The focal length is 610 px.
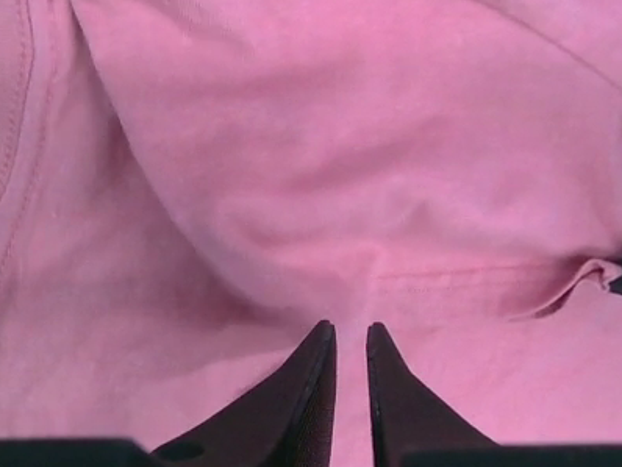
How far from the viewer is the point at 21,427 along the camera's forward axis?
0.678ft

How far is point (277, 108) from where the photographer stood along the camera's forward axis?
0.675ft

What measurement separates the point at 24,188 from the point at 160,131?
43mm

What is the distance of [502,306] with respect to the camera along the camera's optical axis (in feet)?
0.85

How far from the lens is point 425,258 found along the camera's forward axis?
0.24 meters

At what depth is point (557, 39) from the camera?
0.765 ft

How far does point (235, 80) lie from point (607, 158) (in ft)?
0.53

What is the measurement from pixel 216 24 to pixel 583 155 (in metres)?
0.16

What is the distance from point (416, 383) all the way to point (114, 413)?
0.491 ft

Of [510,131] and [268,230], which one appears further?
[510,131]

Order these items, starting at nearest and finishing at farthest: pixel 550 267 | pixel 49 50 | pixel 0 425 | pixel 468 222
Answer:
pixel 49 50 → pixel 0 425 → pixel 468 222 → pixel 550 267

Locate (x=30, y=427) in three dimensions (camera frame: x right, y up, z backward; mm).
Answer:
(-92, -64, -208)

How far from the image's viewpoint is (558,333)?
272 millimetres

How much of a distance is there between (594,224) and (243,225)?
0.503 feet

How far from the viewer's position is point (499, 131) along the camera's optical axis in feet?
0.77

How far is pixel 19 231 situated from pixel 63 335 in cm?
3.6

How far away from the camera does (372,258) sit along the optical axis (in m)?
0.23

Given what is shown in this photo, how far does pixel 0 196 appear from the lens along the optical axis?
0.622 ft

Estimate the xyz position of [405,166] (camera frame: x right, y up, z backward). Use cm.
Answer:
(3.5, 2.4, -22.2)

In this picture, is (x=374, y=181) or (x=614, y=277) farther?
(x=614, y=277)

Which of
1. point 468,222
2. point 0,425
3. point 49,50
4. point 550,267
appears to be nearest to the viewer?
point 49,50

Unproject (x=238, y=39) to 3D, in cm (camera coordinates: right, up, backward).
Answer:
(-2.2, 6.1, -19.8)

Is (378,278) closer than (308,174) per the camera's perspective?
No
